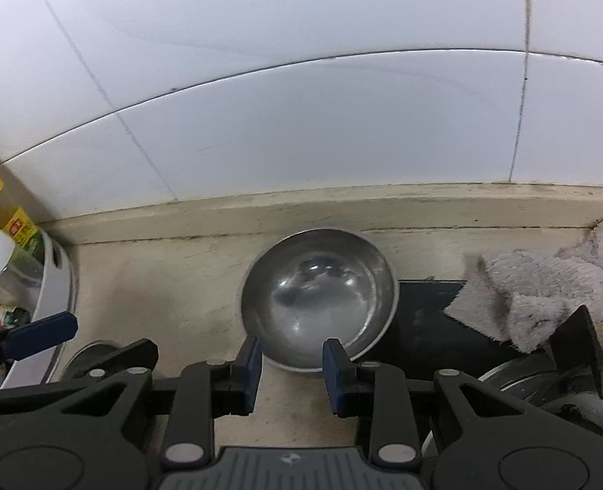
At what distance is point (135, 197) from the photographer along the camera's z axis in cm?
38.2

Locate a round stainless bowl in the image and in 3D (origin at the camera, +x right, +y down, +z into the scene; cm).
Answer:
[318,299], at (1.3, 4.2, 28.1)

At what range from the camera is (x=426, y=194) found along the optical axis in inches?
11.65

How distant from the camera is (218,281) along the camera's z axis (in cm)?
35.2

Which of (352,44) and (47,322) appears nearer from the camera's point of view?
(47,322)

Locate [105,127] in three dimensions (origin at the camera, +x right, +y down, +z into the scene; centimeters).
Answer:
(-18.5, -11.4, 29.7)

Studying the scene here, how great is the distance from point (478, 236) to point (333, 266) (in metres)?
0.141

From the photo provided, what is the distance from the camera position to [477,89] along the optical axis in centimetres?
21.5

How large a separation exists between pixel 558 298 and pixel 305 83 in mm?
228

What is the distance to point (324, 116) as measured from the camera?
0.863 feet

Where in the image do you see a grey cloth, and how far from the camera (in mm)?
[578, 279], 191 mm

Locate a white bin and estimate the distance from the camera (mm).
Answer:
(54,286), 356 mm

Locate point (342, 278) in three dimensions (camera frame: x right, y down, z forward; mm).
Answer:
(31, 25, 277)

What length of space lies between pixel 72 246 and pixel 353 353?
448 millimetres

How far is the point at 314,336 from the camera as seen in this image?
26.7cm

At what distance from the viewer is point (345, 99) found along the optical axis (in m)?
0.247

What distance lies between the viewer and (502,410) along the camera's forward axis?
0.069 metres

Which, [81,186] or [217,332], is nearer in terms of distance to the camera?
[217,332]

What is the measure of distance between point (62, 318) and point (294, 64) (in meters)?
0.225

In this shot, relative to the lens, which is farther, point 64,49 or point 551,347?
point 64,49
